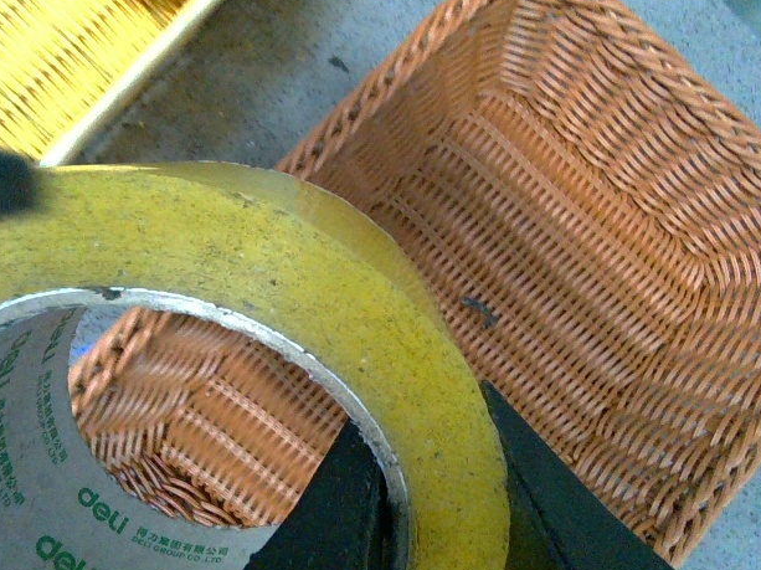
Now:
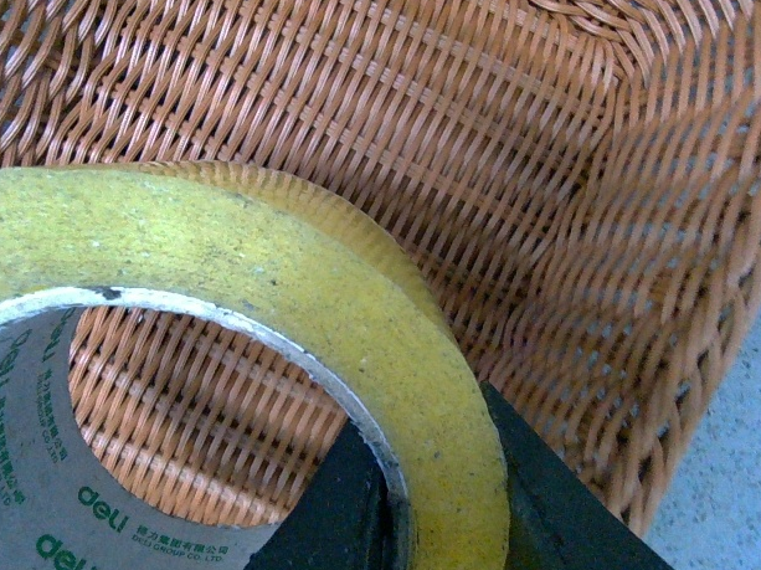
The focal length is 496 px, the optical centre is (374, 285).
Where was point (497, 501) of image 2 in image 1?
on the gripper
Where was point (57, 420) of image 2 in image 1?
on the gripper
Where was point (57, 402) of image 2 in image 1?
on the gripper
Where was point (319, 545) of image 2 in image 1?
on the gripper
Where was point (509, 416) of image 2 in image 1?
on the gripper
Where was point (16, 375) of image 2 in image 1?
on the gripper
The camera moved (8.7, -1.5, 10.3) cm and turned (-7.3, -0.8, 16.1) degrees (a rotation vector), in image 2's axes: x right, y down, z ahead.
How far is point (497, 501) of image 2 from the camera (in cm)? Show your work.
Match in image 1: it moves with the camera, so can't triangulate
Estimated depth ≈ 7.1 cm
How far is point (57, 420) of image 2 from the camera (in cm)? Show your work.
Match in image 1: it moves with the camera, so can't triangulate
Estimated depth ≈ 10.5 cm
